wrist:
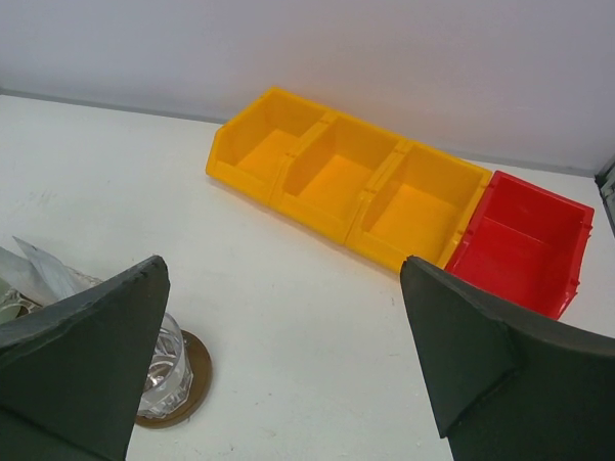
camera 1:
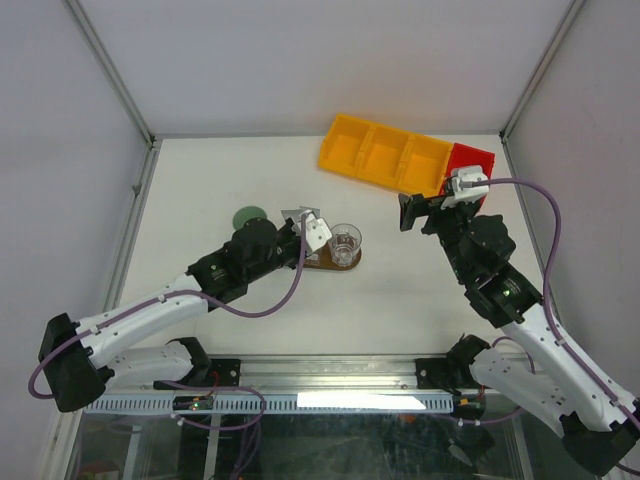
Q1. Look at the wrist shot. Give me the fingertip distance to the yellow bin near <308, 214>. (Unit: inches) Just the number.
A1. 15.3

